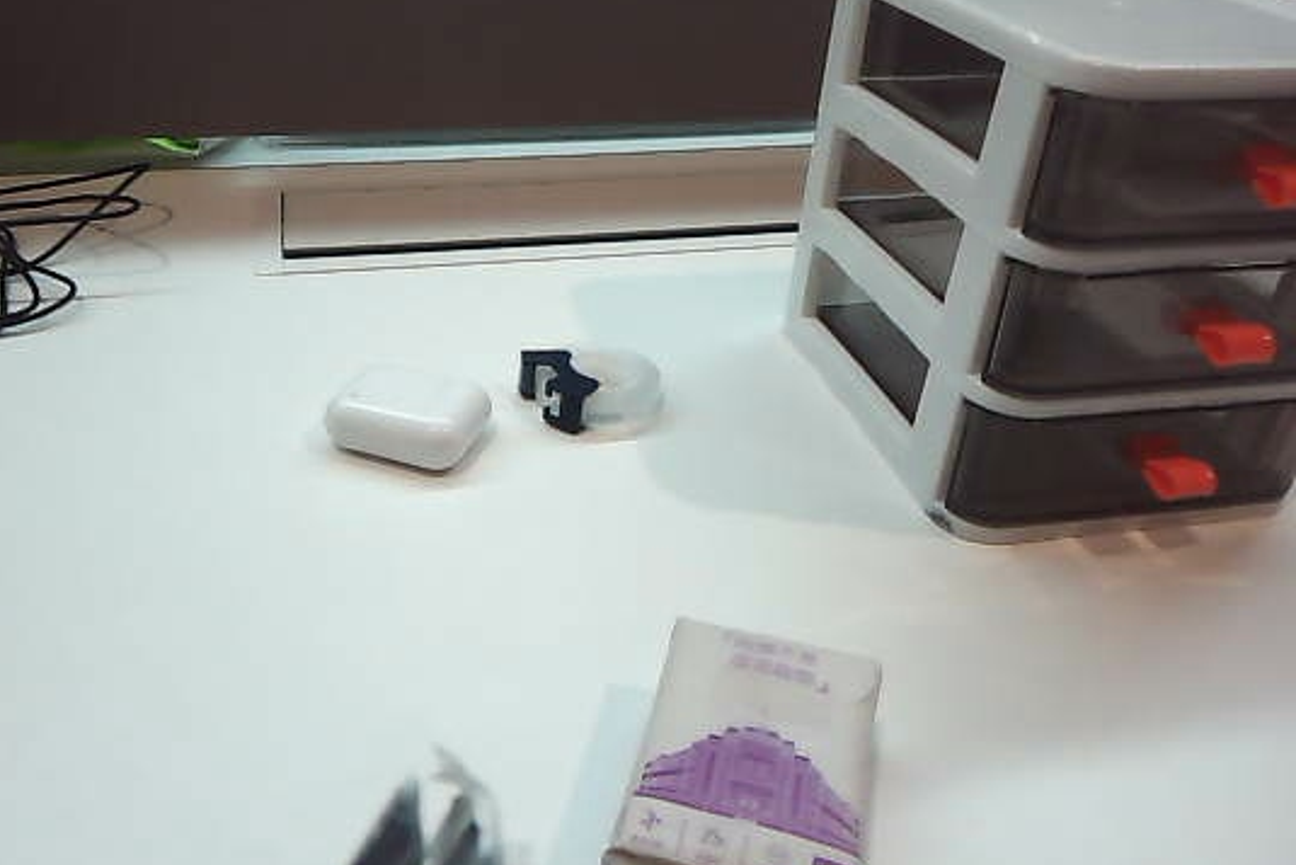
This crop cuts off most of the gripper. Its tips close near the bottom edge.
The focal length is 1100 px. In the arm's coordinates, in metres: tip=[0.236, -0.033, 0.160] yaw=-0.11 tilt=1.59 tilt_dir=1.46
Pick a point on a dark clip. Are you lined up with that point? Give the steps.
Dark clip: at (589, 386)
Going straight down, the gripper lands: below the image
Gap right in the image ≈ 0.026 m
Gap up in the image ≈ 0.305 m
Image right, in the arm's axes = (cos(yaw), sin(yaw)) = (cos(-0.11), sin(-0.11)) = (0.994, -0.110)
Image up, in the arm's axes = (-sin(yaw), cos(yaw)) = (0.110, 0.994)
Move = gap right × image right + gap up × image up = 0.026 × (0.994, -0.110) + 0.305 × (0.110, 0.994) = (0.059, 0.300) m
New position = tip + move = (0.236, -0.033) + (0.059, 0.300) = (0.295, 0.267) m
Length of the move = √(0.059² + 0.300²) = 0.306 m
Lined up (within 0.02 m)? 0.306 ≥ 0.02, so no
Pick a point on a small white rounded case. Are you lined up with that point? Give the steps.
Small white rounded case: at (405, 417)
Going straight down, the gripper lands: below the image
Gap right in the image ≈ -0.040 m
Gap up in the image ≈ 0.273 m
Image right, in the arm's axes = (cos(yaw), sin(yaw)) = (cos(-0.11), sin(-0.11)) = (0.994, -0.110)
Image up, in the arm's axes = (-sin(yaw), cos(yaw)) = (0.110, 0.994)
Move = gap right × image right + gap up × image up = -0.040 × (0.994, -0.110) + 0.273 × (0.110, 0.994) = (-0.010, 0.276) m
New position = tip + move = (0.236, -0.033) + (-0.010, 0.276) = (0.226, 0.243) m
Length of the move = √((-0.010)² + 0.276²) = 0.276 m
Lined up (within 0.02 m)? 0.276 ≥ 0.02, so no
